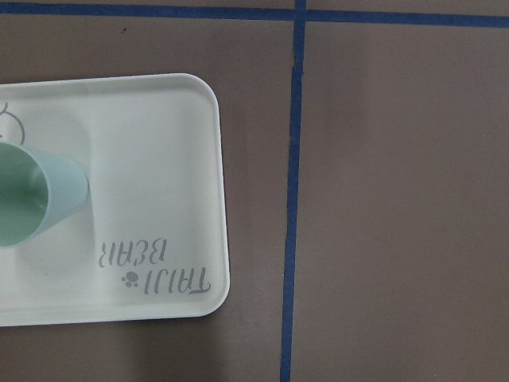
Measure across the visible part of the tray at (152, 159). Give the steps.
True size ≈ 22.5 cm
Edge pixels: (102, 78), (116, 320)
Apparent size = √((116 - 102)² + (320 - 78)²) = 242 px
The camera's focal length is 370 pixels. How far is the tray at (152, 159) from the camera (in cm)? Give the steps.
Distance = focal length · true size / apparent size = 370 · 22.5 / 242 = 34.4 cm
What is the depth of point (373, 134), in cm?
34.1
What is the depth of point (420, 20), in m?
0.333
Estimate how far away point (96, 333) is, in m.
0.355
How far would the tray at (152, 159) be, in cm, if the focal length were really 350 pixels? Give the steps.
Distance = focal length · true size / apparent size = 350 · 22.5 / 242 = 32.5 cm
